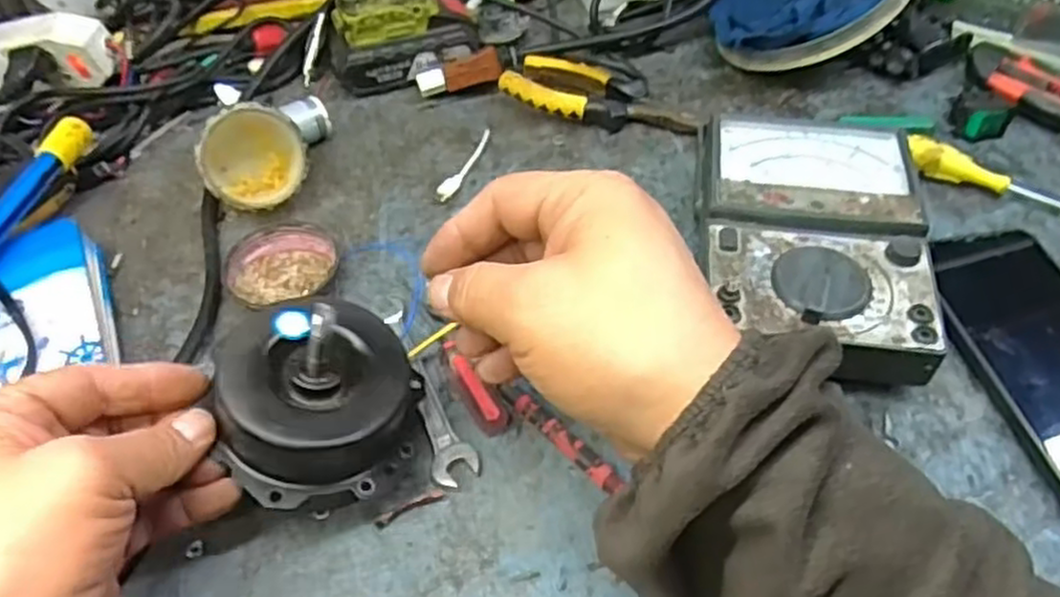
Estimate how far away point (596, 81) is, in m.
0.513
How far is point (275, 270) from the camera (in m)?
0.431
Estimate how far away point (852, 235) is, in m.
0.390
